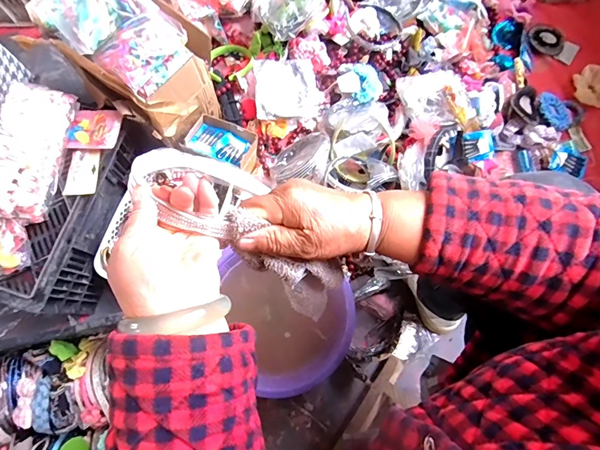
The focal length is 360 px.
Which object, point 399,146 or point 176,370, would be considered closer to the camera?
point 176,370

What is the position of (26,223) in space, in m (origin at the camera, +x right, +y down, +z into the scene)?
(-0.463, -0.003, 0.587)

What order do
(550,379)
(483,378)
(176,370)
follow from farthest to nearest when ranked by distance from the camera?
1. (483,378)
2. (550,379)
3. (176,370)

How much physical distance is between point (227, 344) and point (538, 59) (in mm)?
1123

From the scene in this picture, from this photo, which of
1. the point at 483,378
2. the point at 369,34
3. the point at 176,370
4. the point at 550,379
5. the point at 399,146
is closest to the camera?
the point at 176,370

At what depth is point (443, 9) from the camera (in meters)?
0.921

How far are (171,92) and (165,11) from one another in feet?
0.492

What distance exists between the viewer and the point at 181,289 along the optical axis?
0.794ft

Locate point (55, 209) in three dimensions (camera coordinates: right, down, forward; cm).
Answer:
(-43.8, -2.8, 62.4)

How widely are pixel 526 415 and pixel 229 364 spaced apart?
0.181m

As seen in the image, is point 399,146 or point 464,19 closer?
point 399,146

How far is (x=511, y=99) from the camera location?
84.1 centimetres

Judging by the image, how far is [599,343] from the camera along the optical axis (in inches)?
8.92

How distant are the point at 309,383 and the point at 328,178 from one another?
38.8 cm

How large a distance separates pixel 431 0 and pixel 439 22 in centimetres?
6.0

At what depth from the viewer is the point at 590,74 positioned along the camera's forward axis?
3.115 ft

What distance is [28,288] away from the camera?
1.966 ft

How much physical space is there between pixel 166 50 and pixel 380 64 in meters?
0.520

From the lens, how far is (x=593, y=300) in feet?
0.921

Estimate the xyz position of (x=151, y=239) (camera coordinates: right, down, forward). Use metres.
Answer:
(-0.108, 0.011, 0.255)

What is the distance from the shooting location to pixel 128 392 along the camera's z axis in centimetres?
21.0

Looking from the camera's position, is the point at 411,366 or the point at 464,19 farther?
the point at 464,19

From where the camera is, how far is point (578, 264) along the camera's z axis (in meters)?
0.273
